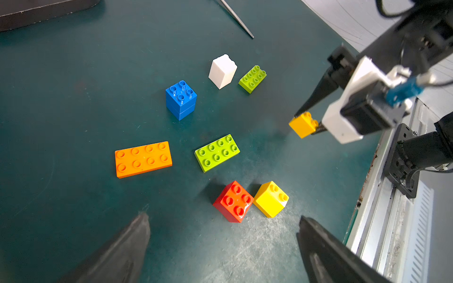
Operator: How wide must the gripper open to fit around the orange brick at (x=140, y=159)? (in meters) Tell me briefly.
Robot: For the orange brick at (x=140, y=159), the width is 0.033 meters.
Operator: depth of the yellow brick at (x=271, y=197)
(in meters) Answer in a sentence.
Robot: In camera coordinates, the yellow brick at (x=271, y=197) has a depth of 0.206 meters.
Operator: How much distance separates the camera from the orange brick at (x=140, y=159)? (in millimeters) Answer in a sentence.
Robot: Relative to the camera, the orange brick at (x=140, y=159) sits at a depth of 199 millimeters.
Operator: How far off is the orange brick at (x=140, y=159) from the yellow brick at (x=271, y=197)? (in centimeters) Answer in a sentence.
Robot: The segment joining the yellow brick at (x=271, y=197) and the orange brick at (x=140, y=159) has a length of 17.3 centimeters.
